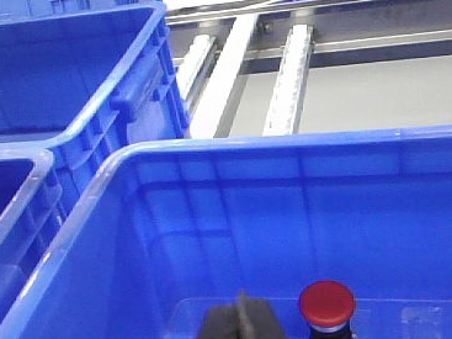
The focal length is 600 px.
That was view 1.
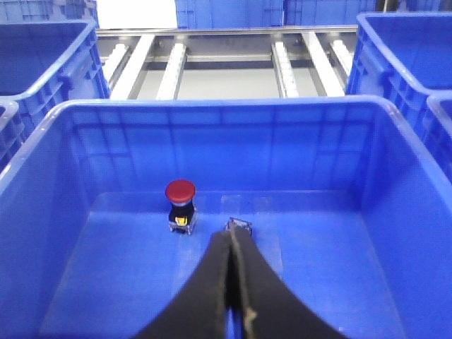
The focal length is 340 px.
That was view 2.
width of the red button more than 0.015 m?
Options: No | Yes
Yes
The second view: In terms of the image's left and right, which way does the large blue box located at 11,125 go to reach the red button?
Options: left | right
right
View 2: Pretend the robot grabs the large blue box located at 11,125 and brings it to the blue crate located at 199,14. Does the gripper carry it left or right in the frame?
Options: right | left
right
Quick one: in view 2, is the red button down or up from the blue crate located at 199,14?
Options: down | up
down
